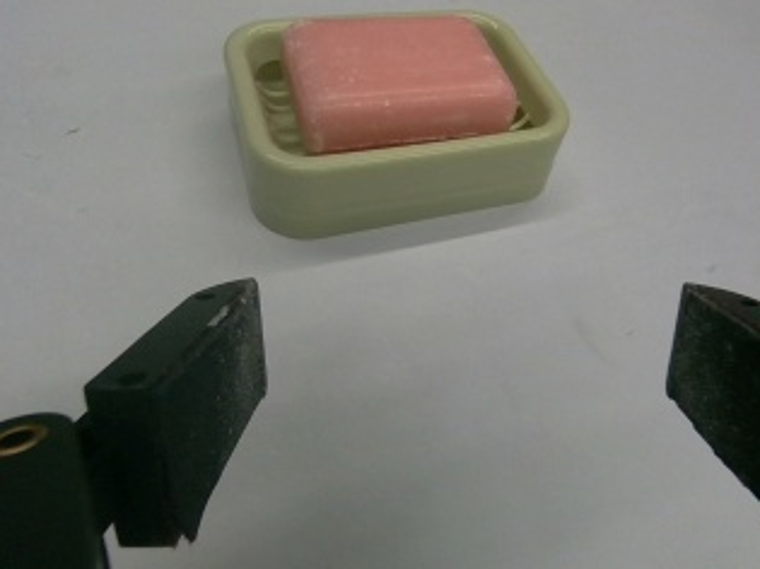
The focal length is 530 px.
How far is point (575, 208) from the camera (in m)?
0.220
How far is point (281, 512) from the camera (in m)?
0.140
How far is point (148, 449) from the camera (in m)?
0.065
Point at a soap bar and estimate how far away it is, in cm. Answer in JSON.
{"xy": [394, 83], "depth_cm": 17.6}
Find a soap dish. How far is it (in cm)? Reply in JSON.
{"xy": [411, 182], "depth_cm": 18.5}
